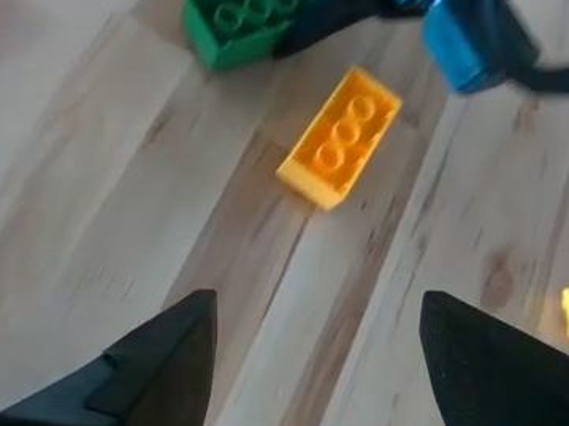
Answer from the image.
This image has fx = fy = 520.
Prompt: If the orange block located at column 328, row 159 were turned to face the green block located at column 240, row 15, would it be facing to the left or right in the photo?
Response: left

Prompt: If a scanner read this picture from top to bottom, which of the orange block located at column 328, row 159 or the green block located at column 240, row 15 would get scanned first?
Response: the green block

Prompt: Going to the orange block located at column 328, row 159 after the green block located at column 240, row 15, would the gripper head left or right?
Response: right

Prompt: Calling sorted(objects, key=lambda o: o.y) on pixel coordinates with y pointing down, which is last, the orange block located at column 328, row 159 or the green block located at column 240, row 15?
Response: the orange block

